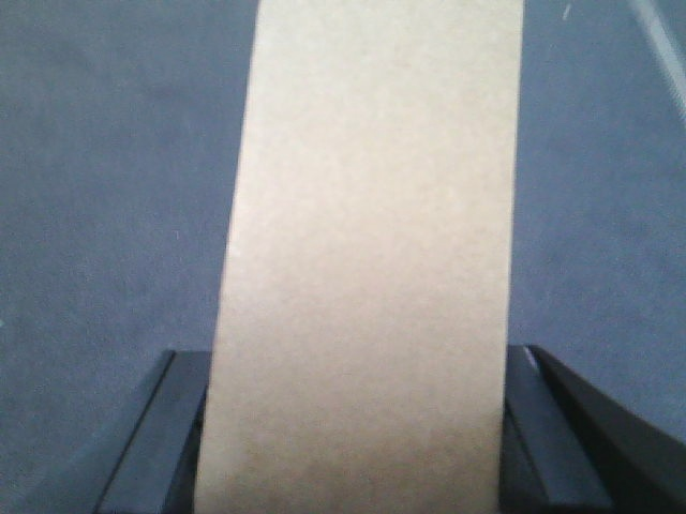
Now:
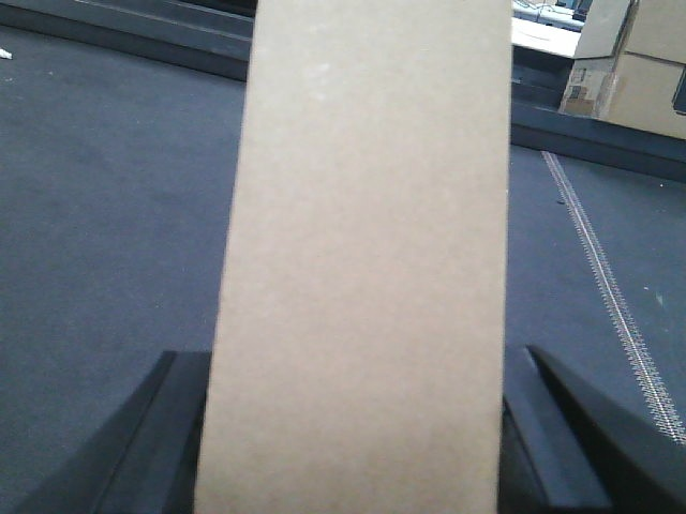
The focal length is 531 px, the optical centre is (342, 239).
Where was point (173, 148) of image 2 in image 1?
[159, 25]
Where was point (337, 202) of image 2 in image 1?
moved
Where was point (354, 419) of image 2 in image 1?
moved
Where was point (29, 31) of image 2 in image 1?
out of view
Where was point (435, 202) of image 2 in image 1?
moved
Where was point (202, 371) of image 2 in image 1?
on the gripper
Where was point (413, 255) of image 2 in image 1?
moved
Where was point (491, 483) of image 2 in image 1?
moved
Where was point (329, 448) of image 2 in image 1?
moved
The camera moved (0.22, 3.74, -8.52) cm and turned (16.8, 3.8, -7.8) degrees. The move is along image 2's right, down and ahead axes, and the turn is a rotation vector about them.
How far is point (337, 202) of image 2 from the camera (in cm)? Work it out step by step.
Match in image 1: it moved, so can't triangulate
Estimated depth ≈ 8.6 cm
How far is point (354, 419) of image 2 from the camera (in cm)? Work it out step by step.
Match in image 1: it moved, so can't triangulate
Estimated depth ≈ 8.0 cm
